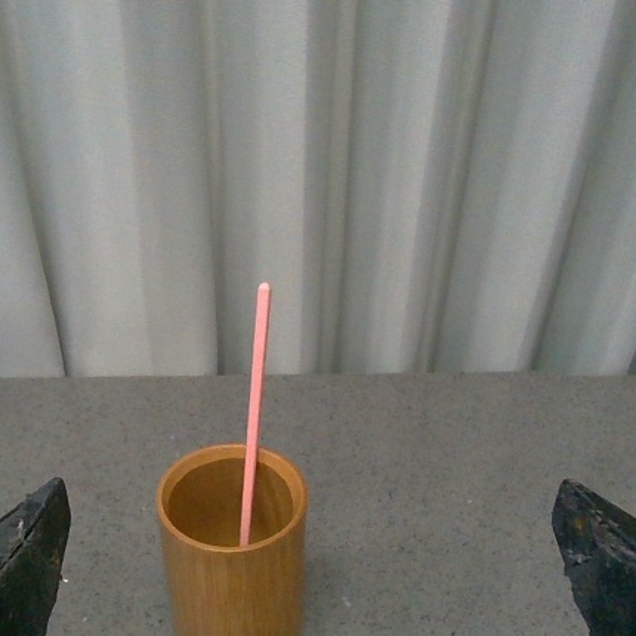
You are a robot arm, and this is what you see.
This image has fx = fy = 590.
Relative to where the gripper currently aims, the cup @ (237,598) lies 1.6cm left and 18.3cm down.
Ignoring sideways offset, the cup @ (237,598) is ahead of the fingertips along the gripper's axis by 12.2cm.
